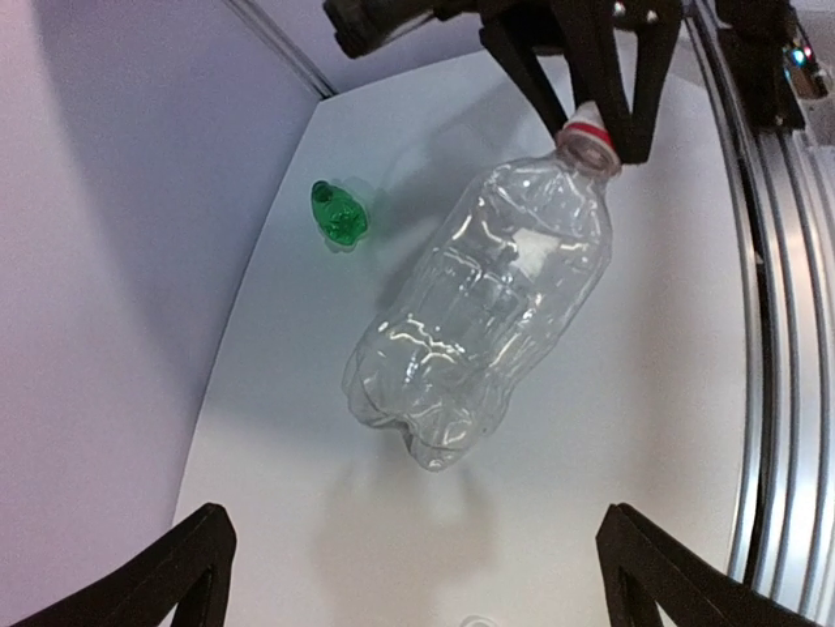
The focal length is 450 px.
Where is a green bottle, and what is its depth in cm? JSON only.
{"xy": [341, 216], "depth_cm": 55.5}
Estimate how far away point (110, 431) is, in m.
0.513
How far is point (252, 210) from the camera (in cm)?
73.6
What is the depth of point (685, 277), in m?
0.358
